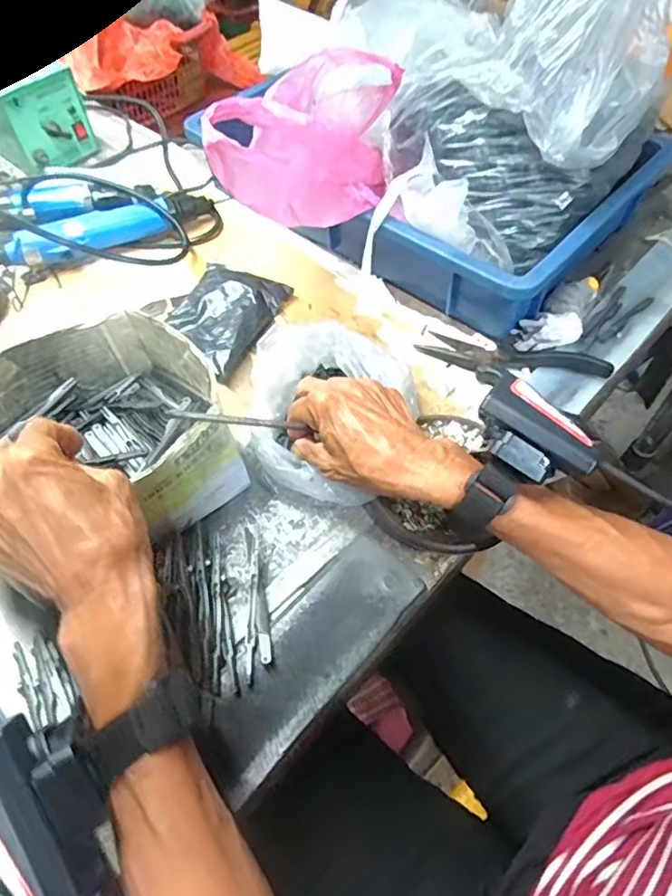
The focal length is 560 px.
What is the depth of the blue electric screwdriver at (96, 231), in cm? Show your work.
Opposite edges: (0, 258), (214, 207)
Physical size across the line of sight ≈ 22.7 cm
Apparent size = sqrt((214 - 0)^2 + (258 - 207)^2) = 220 px
Distance = focal length * physical size / apparent size = 560 * 22.7 / 220 = 57.8 cm
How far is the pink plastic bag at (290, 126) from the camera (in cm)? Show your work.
Opposite edges: (202, 115), (381, 115)
Physical size across the line of sight ≈ 14.8 cm
Apparent size = 381 - 202 = 179 px
Distance = focal length * physical size / apparent size = 560 * 14.8 / 179 = 46.3 cm
